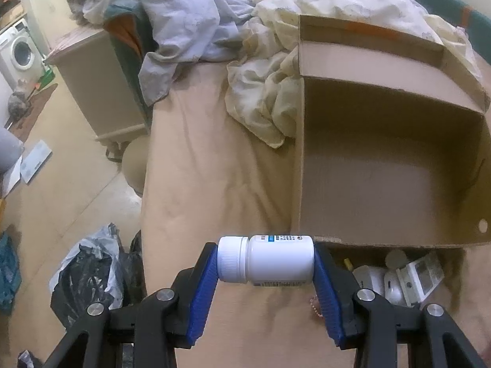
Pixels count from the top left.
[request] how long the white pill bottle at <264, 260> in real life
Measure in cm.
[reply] around 4.4 cm
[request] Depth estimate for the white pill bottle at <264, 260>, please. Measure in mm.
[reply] around 105 mm
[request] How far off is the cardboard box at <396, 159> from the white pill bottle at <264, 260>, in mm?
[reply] around 314 mm
